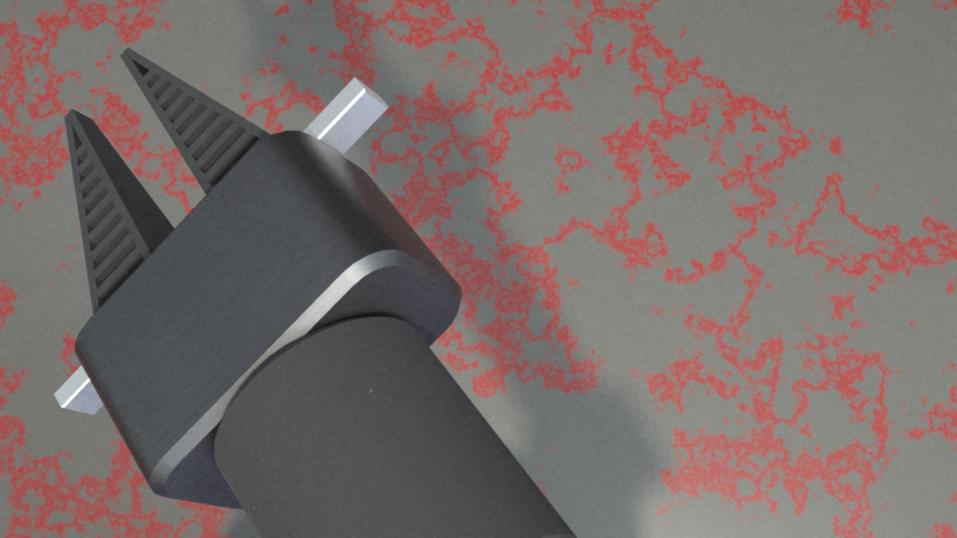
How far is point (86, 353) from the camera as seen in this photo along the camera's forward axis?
0.307m

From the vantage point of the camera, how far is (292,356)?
0.274 meters

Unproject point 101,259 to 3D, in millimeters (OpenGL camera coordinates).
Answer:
(-104, 3, -336)

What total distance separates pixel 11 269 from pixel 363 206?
1349mm

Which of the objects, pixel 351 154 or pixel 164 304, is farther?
pixel 351 154

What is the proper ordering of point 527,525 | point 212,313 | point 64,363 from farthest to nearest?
1. point 64,363
2. point 212,313
3. point 527,525

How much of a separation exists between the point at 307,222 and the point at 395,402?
5.0cm

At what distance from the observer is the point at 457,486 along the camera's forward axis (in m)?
0.254

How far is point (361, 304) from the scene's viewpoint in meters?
0.285

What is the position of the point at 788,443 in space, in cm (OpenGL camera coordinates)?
(37.7, -21.2, -147.3)

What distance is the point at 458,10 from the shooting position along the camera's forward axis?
5.200ft

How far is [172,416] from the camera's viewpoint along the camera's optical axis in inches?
11.32

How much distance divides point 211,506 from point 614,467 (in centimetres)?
48.9

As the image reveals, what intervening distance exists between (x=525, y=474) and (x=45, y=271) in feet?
4.476

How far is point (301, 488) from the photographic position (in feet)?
0.856

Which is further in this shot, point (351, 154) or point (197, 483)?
point (351, 154)

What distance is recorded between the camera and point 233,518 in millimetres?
1459

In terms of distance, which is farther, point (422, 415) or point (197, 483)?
point (197, 483)

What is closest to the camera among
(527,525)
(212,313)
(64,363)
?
(527,525)

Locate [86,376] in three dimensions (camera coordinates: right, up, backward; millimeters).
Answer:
(-107, -29, -330)

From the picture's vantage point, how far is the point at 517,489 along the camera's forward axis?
0.261m

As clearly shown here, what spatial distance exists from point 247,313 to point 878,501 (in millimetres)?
1318
